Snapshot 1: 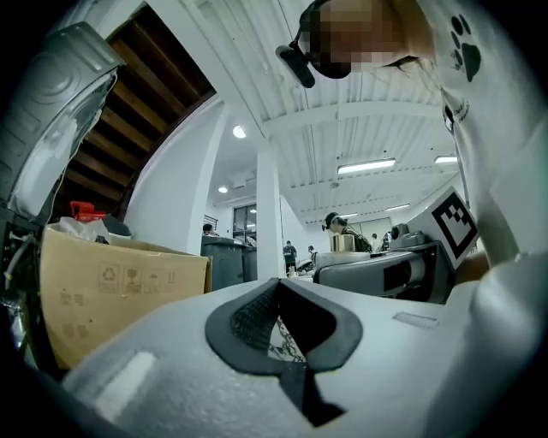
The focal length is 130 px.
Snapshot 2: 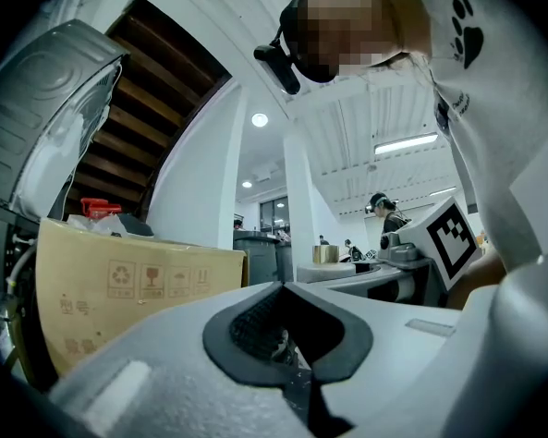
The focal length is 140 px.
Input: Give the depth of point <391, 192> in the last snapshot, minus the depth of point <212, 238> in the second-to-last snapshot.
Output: 2.63 m
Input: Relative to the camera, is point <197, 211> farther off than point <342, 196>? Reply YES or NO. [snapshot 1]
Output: NO
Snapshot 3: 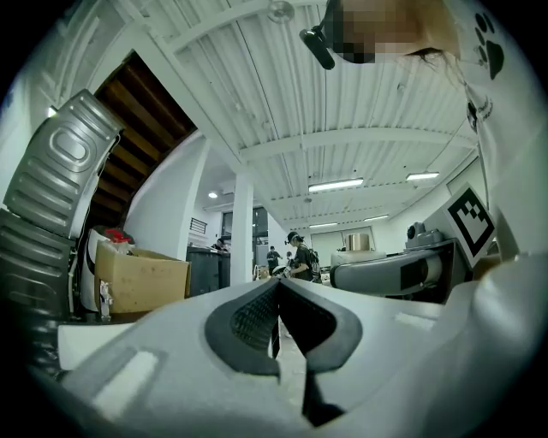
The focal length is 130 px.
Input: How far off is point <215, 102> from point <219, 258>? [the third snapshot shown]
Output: 2.04 m
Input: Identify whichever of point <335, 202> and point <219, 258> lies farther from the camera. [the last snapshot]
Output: point <335, 202>
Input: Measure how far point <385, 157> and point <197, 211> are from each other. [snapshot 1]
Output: 3.33 m
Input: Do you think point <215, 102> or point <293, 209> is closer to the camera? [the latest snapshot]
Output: point <215, 102>
